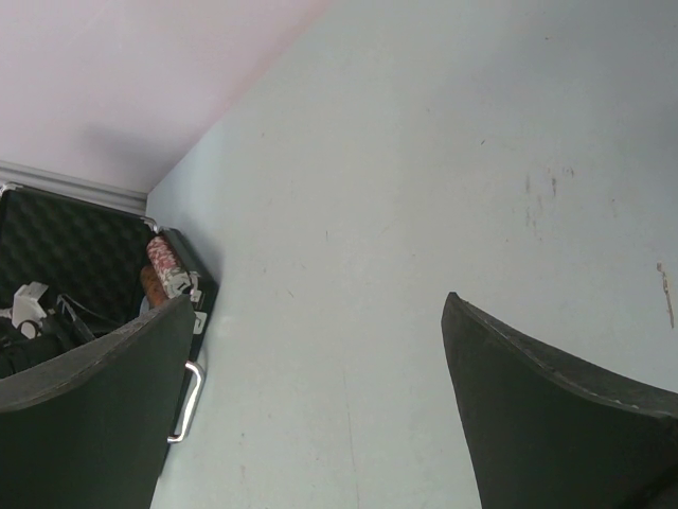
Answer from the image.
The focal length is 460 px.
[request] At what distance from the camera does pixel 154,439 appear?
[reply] 111 millimeters.
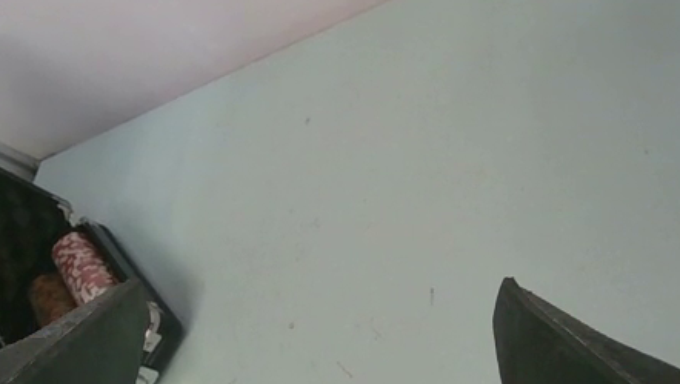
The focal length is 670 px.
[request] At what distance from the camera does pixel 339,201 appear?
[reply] 441 millimeters.
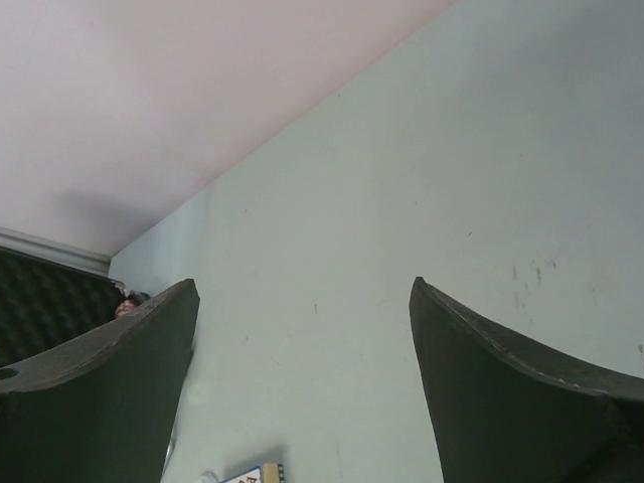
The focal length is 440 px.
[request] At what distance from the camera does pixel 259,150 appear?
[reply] 556 millimeters.
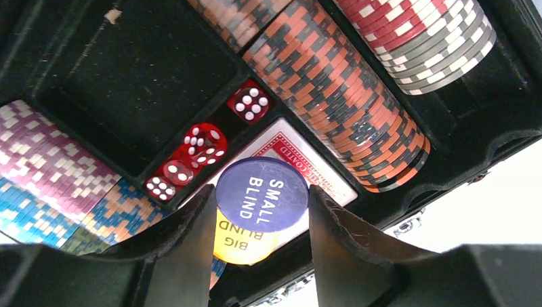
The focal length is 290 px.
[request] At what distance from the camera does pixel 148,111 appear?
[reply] 173 millimeters.
